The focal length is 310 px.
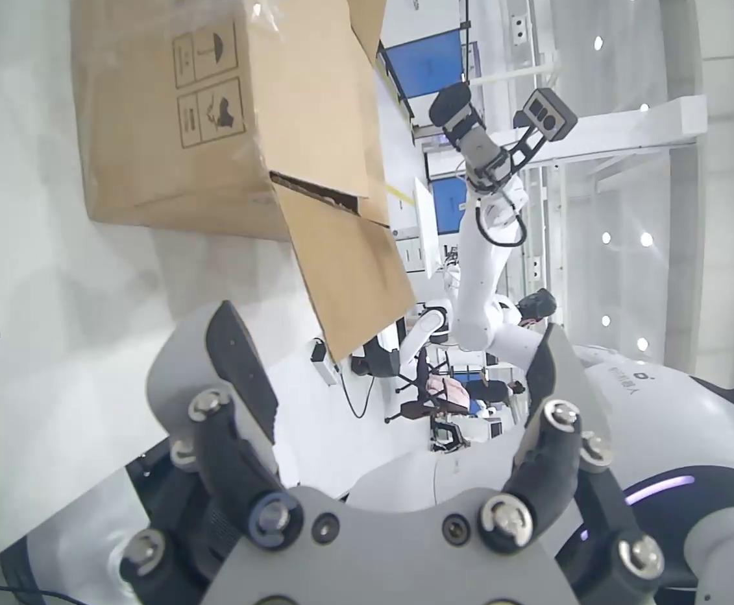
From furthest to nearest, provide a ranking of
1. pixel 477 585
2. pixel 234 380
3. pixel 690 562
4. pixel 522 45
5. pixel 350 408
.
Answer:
1. pixel 522 45
2. pixel 350 408
3. pixel 690 562
4. pixel 234 380
5. pixel 477 585

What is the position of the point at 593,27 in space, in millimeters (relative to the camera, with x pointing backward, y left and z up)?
(-4140, -3360, 4156)

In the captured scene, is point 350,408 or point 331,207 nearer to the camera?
point 331,207

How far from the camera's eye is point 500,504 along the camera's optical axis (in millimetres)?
58

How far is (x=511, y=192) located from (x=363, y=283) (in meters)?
0.358

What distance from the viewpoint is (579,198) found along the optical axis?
198.00 inches

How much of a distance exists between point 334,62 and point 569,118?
30.8 cm

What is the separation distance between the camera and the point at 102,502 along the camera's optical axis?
1.565 ft

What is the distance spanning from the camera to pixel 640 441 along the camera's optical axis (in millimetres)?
305

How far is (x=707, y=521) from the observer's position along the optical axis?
0.810 ft

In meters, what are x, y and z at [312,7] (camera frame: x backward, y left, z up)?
(-0.244, 0.045, 0.236)

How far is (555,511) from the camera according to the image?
2.29 inches

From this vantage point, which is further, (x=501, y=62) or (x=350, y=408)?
(x=501, y=62)

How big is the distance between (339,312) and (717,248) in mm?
5442

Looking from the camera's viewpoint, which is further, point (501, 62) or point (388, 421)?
point (501, 62)

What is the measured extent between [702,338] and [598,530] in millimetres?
5702

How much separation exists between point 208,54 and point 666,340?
20.920 ft

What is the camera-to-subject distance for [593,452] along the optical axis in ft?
0.230

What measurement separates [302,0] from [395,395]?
3.212 meters

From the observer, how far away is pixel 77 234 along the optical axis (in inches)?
9.22

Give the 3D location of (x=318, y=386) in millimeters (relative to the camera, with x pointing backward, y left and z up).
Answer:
(-1976, 307, -532)

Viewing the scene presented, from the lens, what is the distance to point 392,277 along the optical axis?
0.374m

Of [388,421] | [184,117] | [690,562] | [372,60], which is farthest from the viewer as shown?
[388,421]
